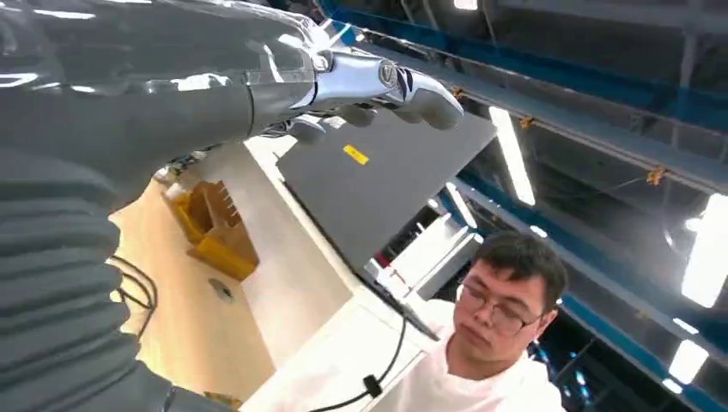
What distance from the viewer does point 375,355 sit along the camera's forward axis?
0.497m

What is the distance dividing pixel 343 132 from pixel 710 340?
349.6 cm

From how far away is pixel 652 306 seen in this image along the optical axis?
2.964 meters

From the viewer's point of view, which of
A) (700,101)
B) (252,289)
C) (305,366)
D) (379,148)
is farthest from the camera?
(700,101)

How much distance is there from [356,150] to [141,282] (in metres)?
0.382

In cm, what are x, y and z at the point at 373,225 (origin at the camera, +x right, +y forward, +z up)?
(0.4, 47.1, -2.2)

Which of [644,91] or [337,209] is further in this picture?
[644,91]

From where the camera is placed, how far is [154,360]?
0.451m

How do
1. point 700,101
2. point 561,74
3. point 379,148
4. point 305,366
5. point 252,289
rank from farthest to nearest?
point 561,74 > point 700,101 > point 252,289 > point 379,148 > point 305,366

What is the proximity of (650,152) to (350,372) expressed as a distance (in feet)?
7.375

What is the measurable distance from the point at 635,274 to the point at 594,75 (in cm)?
190.5

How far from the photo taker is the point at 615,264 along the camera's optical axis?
10.635 ft

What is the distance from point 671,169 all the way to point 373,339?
217.2 centimetres

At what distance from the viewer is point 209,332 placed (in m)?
0.594

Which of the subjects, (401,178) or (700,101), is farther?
(700,101)

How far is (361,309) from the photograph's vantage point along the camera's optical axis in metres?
0.445

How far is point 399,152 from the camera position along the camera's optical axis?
527 millimetres

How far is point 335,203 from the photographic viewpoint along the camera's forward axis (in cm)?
53.6

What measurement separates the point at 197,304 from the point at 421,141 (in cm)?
46.8

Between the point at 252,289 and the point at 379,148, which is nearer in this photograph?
the point at 379,148

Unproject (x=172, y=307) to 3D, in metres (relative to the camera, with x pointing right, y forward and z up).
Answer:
(-0.306, 0.566, -0.154)

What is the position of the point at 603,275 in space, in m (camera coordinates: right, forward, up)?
(2.077, 3.230, -0.601)

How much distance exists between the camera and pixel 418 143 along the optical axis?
20.37 inches
